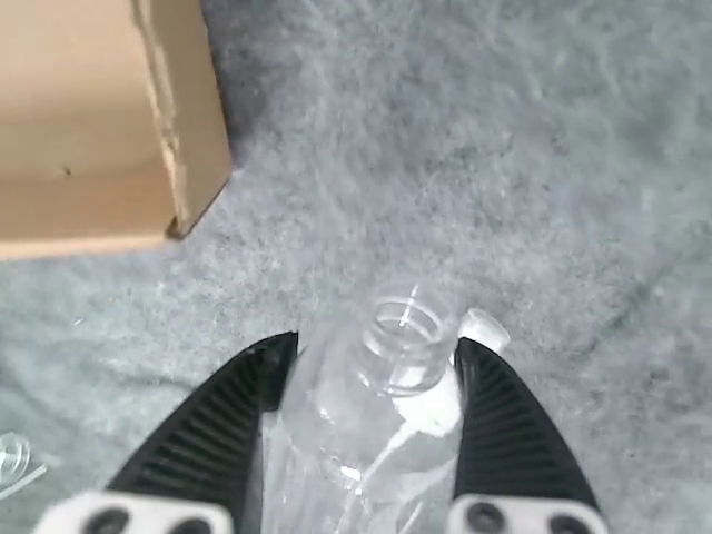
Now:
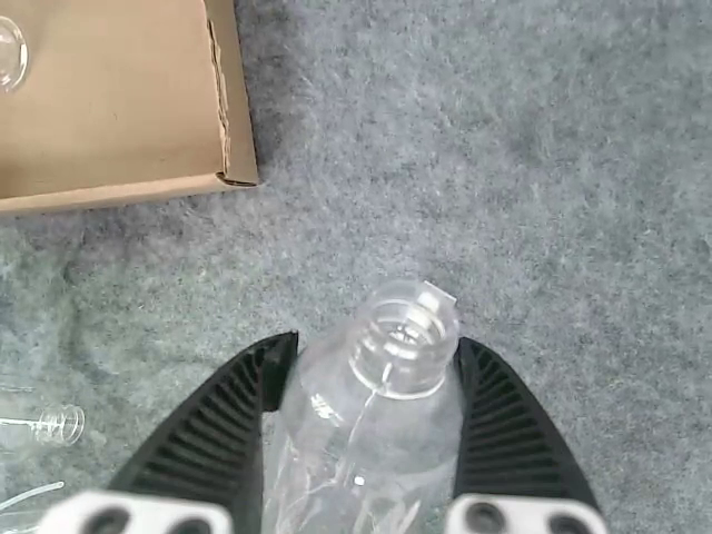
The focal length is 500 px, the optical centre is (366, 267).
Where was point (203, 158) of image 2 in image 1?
[142, 124]
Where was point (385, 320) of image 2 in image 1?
moved
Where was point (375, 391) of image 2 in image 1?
moved
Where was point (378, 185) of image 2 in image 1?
[417, 178]
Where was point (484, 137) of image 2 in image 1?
[584, 113]
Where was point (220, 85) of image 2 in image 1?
[162, 69]
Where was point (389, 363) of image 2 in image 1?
moved
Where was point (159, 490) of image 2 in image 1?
on the gripper
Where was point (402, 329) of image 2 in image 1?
moved
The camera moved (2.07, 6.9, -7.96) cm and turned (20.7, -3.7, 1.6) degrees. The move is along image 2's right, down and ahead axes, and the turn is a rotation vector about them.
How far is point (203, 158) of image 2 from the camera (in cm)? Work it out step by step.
Match in image 1: (142, 124)
Lens distortion: small
Corrected for the turn = (142, 124) rotated by (-20.7, 3.7, -1.6) degrees = (185, 315)
Parallax in y = 315 - 158 = 157 px
Pixels from centre = 315 - 267 = 48 px
Depth = (focal length × move down - pixels from centre × move ahead) / parallax = (500 × 6.9 - 48 × (-7.96)) / 157 = (3450 - (-382.08)) / 157 = 3832.08 / 157 = 24.4 cm
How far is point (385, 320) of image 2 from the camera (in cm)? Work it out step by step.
Match in image 1: it moved, so can't triangulate
Depth ≈ 12.2 cm
